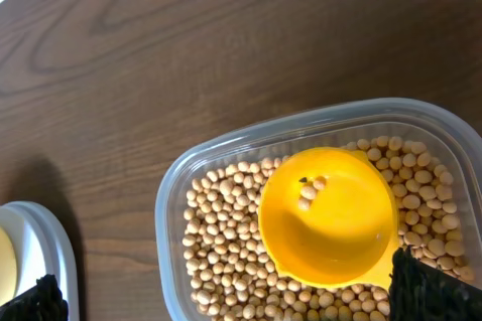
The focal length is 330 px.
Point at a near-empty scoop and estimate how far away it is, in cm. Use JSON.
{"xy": [329, 217], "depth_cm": 17.5}
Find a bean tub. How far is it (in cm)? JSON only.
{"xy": [172, 201], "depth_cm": 19.1}
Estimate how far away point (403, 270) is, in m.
0.089
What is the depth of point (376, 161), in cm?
16.6
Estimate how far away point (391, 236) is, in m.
0.140
